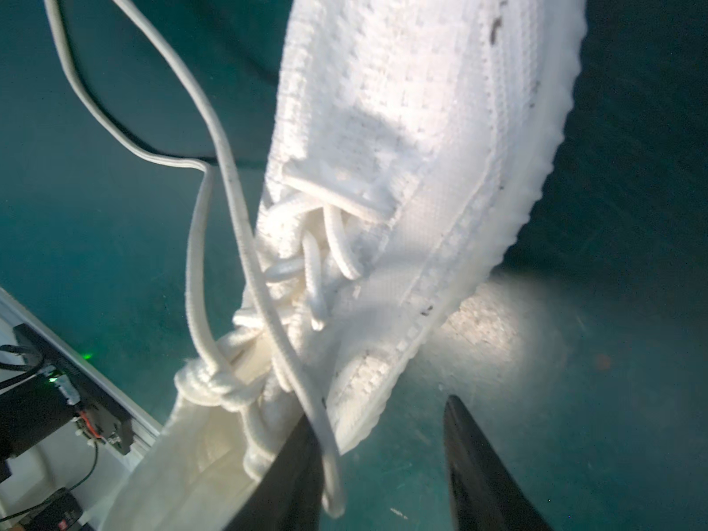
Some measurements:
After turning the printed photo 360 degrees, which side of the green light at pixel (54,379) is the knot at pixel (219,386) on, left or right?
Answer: right
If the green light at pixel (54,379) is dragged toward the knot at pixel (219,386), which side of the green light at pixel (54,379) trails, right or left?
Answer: left
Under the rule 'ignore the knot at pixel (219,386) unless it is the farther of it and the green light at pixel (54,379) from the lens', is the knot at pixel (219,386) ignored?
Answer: yes
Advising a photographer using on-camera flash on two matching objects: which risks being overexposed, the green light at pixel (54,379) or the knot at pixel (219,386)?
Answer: the knot
